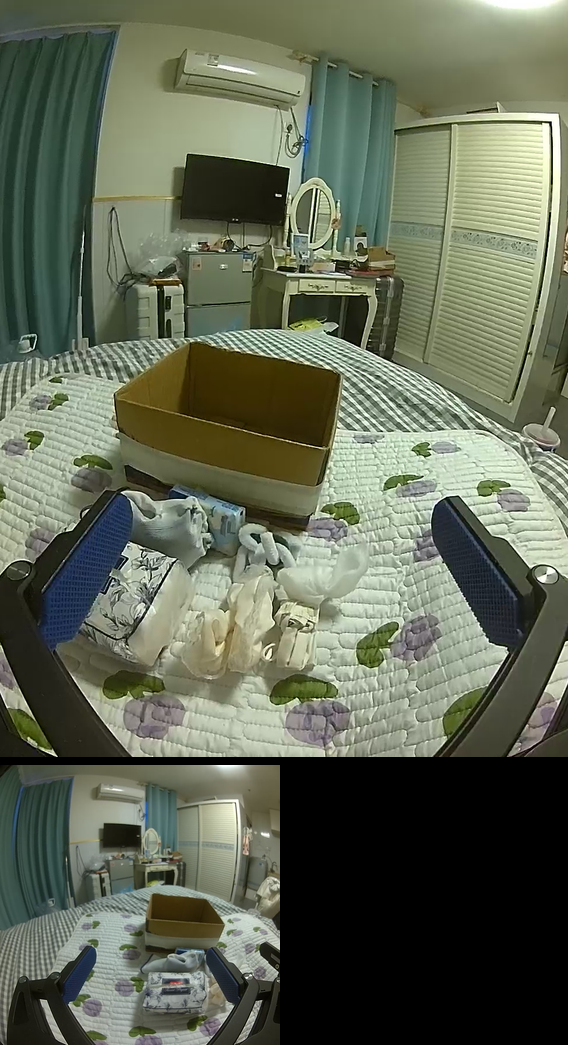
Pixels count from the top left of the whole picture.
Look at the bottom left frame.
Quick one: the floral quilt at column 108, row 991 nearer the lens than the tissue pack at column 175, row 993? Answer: No.
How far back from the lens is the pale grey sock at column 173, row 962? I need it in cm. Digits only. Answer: 25.3
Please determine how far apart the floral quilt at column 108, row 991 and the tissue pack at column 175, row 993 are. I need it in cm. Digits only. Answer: 15.5
